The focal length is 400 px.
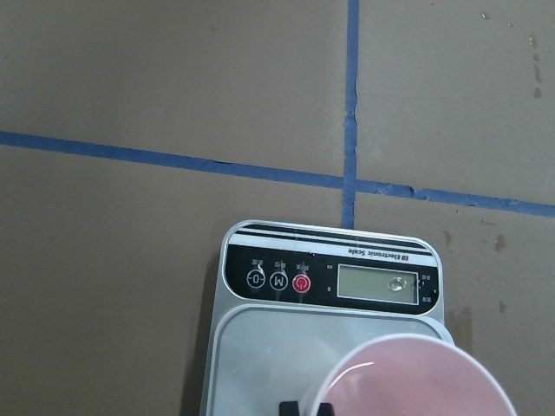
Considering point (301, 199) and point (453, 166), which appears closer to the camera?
point (301, 199)

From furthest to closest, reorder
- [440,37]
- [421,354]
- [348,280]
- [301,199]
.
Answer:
[440,37] → [301,199] → [348,280] → [421,354]

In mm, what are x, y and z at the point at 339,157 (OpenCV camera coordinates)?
(47, -40, 307)

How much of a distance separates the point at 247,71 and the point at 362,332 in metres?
0.211

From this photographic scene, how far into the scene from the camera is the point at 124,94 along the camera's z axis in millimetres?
300

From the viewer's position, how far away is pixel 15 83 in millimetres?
293

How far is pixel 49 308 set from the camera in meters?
0.254

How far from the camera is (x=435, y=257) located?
276 mm

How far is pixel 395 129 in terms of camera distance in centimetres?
31.9

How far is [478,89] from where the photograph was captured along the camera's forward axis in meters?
0.340

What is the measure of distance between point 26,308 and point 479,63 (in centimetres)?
39.3

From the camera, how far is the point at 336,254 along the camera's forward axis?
0.267 meters

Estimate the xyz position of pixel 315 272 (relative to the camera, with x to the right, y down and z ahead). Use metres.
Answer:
(0.024, 0.040, 0.261)

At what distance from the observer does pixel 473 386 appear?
19.5 centimetres

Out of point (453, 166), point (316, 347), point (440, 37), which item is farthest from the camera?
point (440, 37)

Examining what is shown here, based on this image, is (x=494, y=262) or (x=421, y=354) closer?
(x=421, y=354)

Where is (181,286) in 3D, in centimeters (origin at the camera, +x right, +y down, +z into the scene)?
(-6.4, 5.0, 26.7)

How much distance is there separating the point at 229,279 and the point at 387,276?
0.104m

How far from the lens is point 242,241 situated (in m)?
0.262

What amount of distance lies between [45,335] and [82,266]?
47 mm

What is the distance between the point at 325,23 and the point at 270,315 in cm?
24.6

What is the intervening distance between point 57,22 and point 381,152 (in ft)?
0.883
